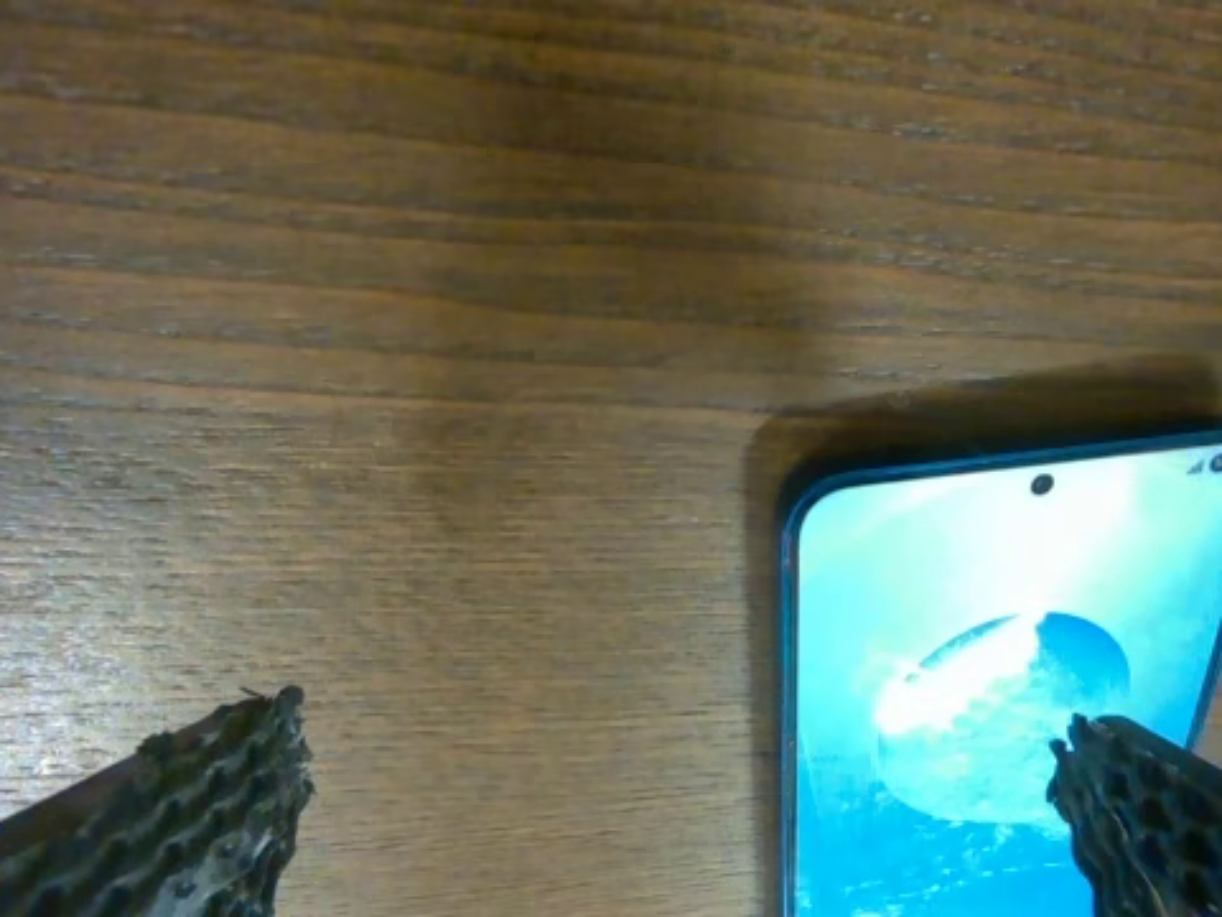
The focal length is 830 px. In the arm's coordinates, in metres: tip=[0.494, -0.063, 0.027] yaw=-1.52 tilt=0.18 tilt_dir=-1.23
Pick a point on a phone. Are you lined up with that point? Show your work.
Phone: at (1011, 584)
Spot straight below the gripper: (655, 595)
Offset right in the picture ≈ 0.053 m
Offset up in the picture ≈ 0.002 m
Picture right, in the arm's axes = (cos(yaw), sin(yaw)) = (cos(-1.52), sin(-1.52)) = (0.051, -0.999)
Picture up, in the arm's axes = (-sin(yaw), cos(yaw)) = (0.999, 0.051)
Move = offset right × picture right + offset up × picture up = 0.053 × (0.051, -0.999) + 0.002 × (0.999, 0.051) = (0.005, -0.053) m
New position = tip + move = (0.494, -0.063) + (0.005, -0.053) = (0.499, -0.116) m
Length of the move = √(0.005² + (-0.053)²) = 0.053 m
Lined up (within 0.02 m)? 0.053 ≥ 0.02, so no
